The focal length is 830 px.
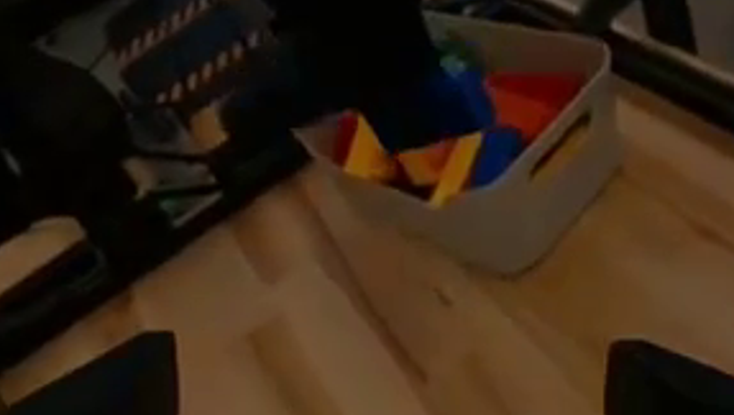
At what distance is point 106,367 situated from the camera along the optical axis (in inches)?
3.60

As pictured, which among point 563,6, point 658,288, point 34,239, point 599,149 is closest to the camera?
point 658,288

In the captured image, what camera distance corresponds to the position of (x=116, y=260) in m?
0.667

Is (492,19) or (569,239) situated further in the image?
(492,19)

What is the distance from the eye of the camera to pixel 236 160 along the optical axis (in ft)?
2.279

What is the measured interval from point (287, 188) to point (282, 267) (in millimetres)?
90

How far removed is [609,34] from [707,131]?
118mm

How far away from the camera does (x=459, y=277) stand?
0.529 m

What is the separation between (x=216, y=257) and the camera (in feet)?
2.126

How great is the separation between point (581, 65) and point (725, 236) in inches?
5.24

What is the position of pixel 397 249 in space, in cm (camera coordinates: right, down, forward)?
(2.0, 2.9, 57.0)

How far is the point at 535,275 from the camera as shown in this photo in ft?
1.660

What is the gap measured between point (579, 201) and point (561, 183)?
0.027m

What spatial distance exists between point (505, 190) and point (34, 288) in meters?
0.429

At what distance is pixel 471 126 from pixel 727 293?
164 mm

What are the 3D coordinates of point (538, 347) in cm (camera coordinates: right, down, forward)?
(9.5, 7.8, 46.9)

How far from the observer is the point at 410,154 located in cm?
51.7

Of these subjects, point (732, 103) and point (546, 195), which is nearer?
point (546, 195)

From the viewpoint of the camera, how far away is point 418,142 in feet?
1.586

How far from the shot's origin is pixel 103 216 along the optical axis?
642 mm

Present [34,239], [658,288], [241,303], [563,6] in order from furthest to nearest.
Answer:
[34,239] → [563,6] → [241,303] → [658,288]

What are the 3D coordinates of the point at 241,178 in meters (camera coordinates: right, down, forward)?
(-0.104, -0.024, 0.678)

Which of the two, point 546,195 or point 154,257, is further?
point 154,257
